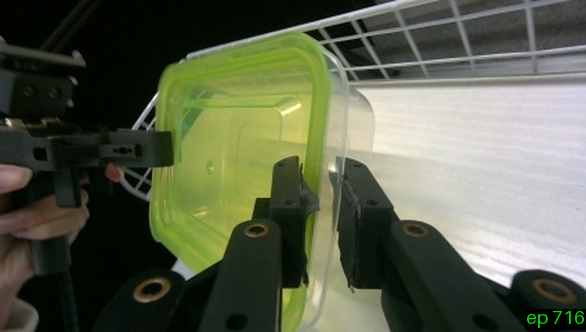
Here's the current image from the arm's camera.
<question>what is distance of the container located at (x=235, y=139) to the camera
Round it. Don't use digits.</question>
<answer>Seven inches.</answer>
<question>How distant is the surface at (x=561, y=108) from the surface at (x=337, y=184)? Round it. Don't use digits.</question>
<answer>Five inches.</answer>
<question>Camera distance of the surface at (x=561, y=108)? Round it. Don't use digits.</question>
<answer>Five inches.</answer>
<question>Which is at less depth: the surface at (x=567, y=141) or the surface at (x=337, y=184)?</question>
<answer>The surface at (x=337, y=184).</answer>
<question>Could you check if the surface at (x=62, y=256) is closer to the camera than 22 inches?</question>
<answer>Yes.</answer>
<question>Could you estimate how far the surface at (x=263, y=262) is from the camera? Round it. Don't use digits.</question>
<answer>Two inches.</answer>
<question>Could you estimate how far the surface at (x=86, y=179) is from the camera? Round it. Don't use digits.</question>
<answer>Nine inches.</answer>
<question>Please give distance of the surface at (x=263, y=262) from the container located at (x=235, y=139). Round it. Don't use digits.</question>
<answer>Five inches.</answer>
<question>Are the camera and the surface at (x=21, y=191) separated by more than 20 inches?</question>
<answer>No.</answer>
